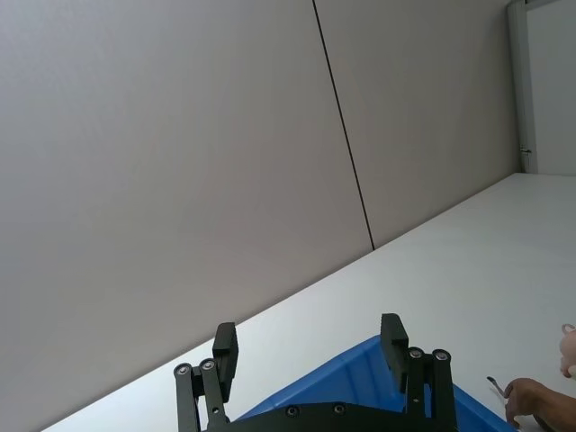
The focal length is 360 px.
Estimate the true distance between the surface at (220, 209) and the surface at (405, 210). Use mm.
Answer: 358 mm.
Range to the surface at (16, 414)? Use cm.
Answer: 42.2 cm.
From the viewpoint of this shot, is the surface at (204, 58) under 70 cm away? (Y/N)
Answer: Y.
